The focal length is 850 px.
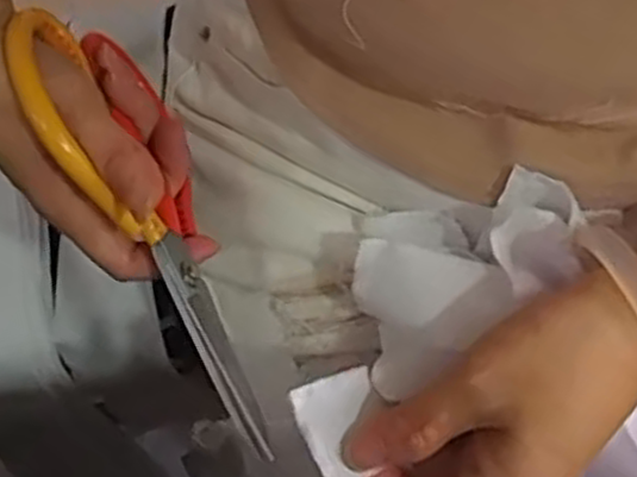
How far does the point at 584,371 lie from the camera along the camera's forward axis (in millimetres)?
294

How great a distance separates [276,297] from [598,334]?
0.465 feet

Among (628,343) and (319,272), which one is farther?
(319,272)

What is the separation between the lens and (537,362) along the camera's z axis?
0.29m

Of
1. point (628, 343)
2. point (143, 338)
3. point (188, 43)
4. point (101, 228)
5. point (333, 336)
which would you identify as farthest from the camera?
point (143, 338)

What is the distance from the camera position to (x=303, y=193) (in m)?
0.38

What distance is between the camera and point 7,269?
0.51m

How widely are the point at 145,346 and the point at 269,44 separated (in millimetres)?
234

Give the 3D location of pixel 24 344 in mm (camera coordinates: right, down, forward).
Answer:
(-177, 64, 500)

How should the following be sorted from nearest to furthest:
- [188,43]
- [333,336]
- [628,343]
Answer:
[628,343], [333,336], [188,43]

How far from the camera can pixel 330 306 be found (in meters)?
0.38

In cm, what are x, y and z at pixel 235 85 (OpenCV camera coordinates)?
(-3.8, -7.1, 39.1)

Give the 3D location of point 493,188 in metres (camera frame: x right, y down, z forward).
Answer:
(0.067, -0.019, 0.339)

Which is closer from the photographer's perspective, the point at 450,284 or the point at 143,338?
the point at 450,284

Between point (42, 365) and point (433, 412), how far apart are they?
11.45 inches

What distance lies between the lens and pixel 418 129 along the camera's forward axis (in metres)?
0.34

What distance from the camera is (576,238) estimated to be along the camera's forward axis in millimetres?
331

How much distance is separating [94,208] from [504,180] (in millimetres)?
158

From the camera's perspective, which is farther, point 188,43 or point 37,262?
point 37,262

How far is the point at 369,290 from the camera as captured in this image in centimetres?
35.1

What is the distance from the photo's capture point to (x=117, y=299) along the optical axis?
50.3 centimetres

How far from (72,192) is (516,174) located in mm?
169

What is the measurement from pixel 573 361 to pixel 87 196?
18.2 cm
